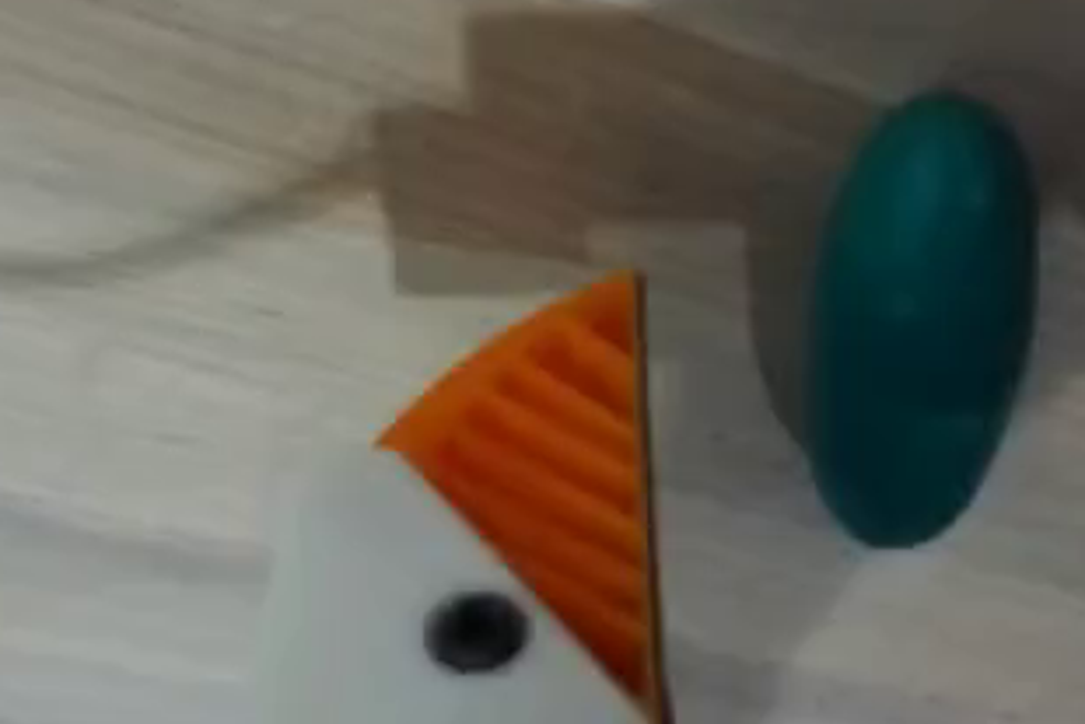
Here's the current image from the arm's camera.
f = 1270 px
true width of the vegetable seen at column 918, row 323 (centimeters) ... 3.0
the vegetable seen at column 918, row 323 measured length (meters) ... 0.069
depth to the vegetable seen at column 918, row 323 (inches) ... 6.7
